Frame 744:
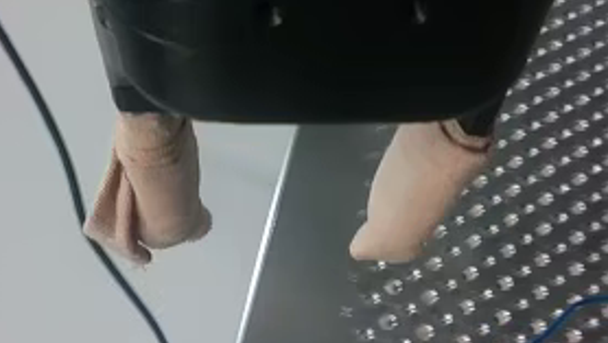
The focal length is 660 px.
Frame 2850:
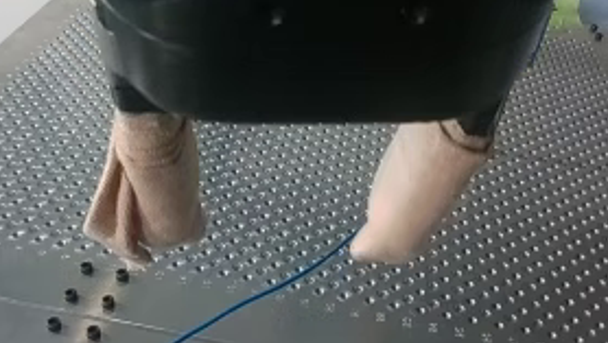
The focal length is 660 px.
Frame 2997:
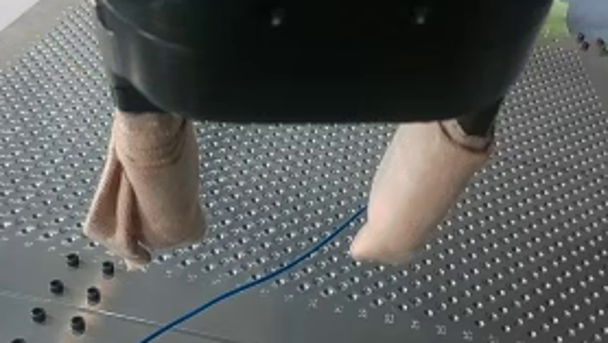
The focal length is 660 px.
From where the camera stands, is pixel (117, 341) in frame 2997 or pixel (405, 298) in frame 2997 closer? In the comparison between pixel (117, 341) in frame 2997 and pixel (405, 298) in frame 2997, the closer to the camera is pixel (117, 341) in frame 2997.
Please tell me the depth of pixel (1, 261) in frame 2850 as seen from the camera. The camera sees pixel (1, 261) in frame 2850 at a depth of 20.3 inches.
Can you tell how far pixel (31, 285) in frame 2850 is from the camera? The z-distance from the camera to pixel (31, 285) in frame 2850 is 19.7 inches.
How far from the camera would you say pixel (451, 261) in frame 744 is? The distance between the lens and pixel (451, 261) in frame 744 is 15.0 inches.
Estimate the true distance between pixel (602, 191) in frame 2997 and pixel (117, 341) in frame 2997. A straight line from pixel (602, 191) in frame 2997 to pixel (117, 341) in frame 2997 would be 20.4 inches long.
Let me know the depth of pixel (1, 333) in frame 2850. Pixel (1, 333) in frame 2850 lies at roughly 18.1 inches from the camera.
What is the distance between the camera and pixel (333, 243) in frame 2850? The distance between the lens and pixel (333, 243) in frame 2850 is 22.9 inches.
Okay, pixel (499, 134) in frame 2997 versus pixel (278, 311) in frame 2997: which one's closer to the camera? Of pixel (499, 134) in frame 2997 and pixel (278, 311) in frame 2997, the shallower in depth is pixel (278, 311) in frame 2997.
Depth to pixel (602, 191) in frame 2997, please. Seen from the camera, pixel (602, 191) in frame 2997 lies at a depth of 28.2 inches.
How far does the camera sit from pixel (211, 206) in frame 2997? The range from the camera to pixel (211, 206) in frame 2997 is 23.8 inches.
